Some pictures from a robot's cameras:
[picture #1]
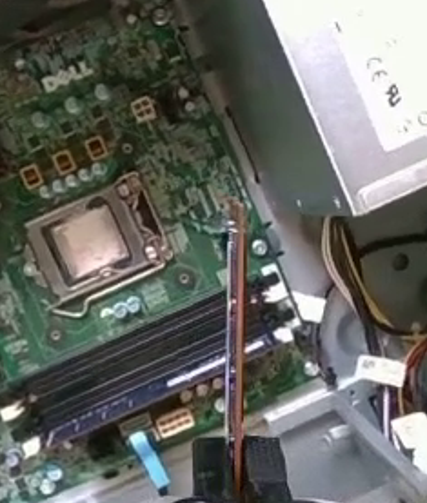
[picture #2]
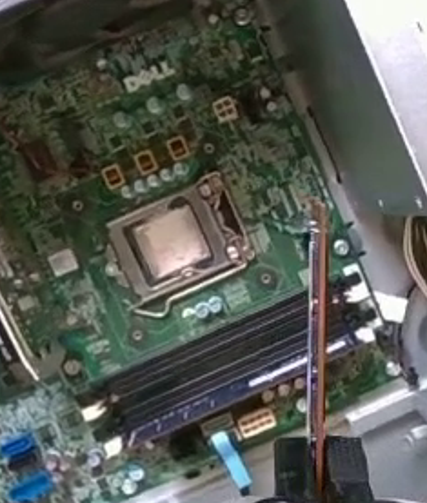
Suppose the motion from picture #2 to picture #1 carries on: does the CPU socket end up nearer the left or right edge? left
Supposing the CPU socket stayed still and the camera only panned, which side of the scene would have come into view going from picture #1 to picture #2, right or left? left
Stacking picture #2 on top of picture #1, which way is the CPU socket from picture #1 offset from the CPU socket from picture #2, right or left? left
